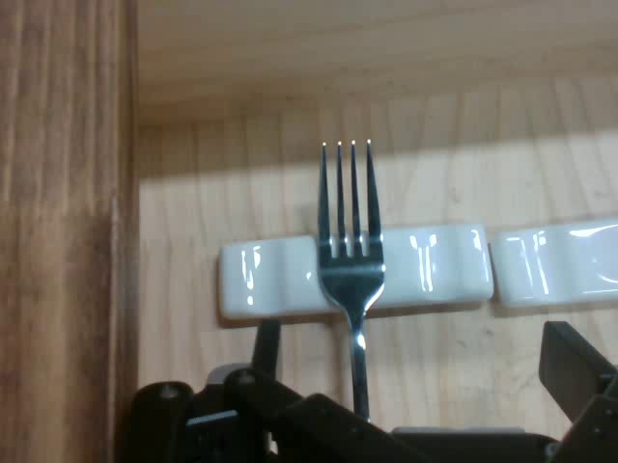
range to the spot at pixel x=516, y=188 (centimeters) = 26.9
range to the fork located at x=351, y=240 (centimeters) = 25.3
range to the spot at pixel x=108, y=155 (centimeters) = 15.9
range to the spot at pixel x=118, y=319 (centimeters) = 14.4
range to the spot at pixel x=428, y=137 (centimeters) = 28.0
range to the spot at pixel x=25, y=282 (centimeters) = 14.8
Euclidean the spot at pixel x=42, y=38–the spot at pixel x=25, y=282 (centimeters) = 7.4
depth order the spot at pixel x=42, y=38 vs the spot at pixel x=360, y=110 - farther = spot at pixel x=360, y=110
